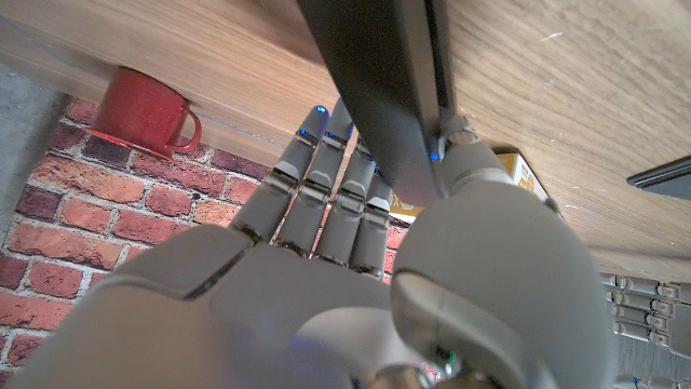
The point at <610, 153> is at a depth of 0.165 m.
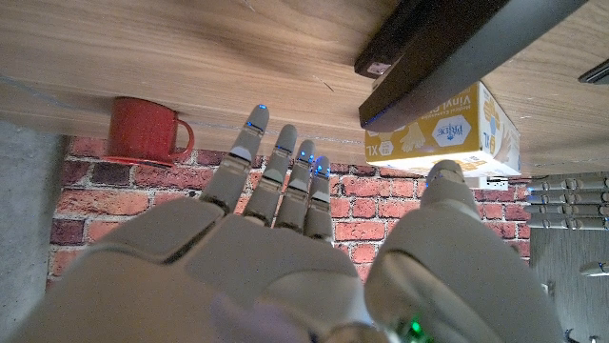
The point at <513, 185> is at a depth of 0.875 m.
